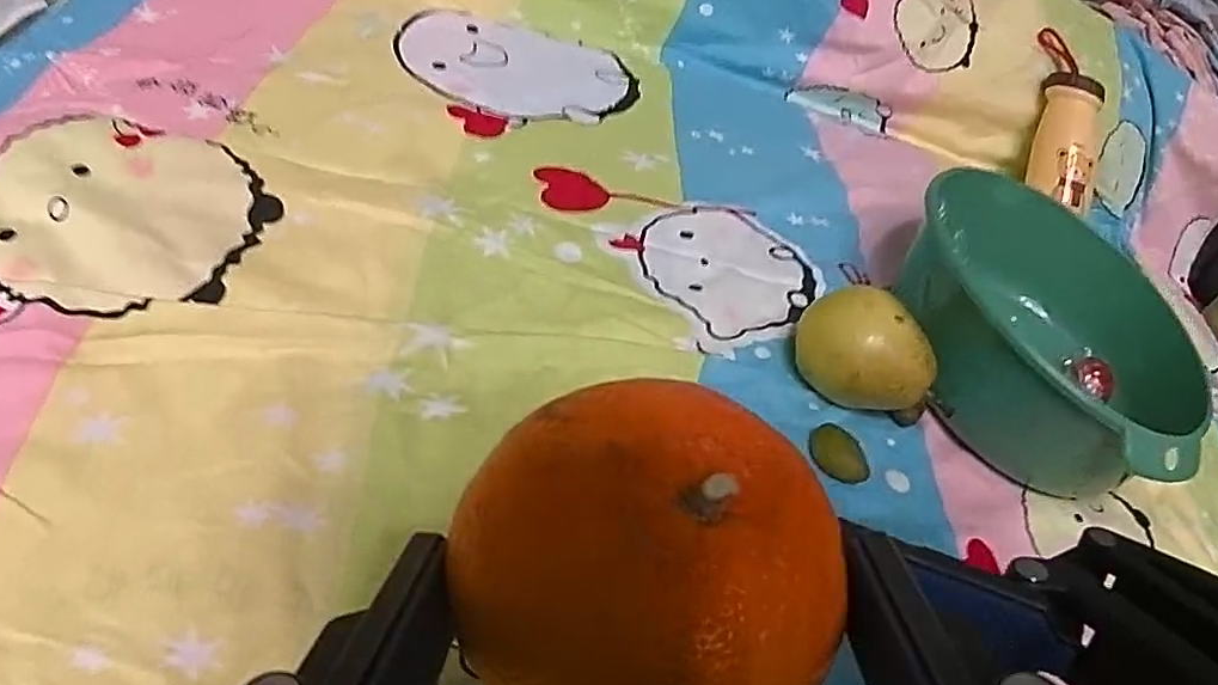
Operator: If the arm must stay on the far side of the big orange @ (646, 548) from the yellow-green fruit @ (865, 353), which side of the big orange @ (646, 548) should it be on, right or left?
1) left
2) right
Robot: 1
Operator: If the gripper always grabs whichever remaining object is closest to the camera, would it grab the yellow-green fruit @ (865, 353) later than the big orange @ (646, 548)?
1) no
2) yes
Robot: 2
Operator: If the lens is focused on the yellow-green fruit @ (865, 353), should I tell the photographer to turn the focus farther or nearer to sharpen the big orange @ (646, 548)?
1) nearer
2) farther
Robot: 1
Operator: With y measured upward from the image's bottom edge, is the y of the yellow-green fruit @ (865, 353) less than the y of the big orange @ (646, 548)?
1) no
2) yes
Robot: 1
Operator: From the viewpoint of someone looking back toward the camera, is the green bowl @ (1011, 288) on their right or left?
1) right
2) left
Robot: 2
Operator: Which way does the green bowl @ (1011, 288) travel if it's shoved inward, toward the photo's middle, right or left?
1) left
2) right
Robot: 1
